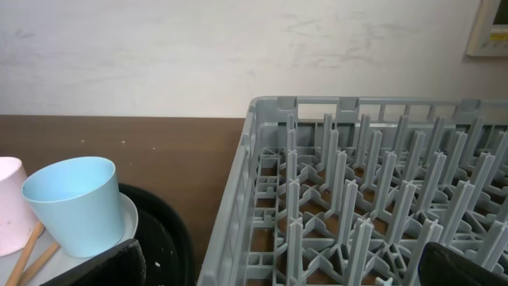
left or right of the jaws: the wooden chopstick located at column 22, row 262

left

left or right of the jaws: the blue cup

left

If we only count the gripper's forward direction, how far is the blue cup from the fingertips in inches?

5.4

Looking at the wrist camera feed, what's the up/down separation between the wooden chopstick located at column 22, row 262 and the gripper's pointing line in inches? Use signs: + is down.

4.9

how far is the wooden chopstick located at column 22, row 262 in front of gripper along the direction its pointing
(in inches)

4.5

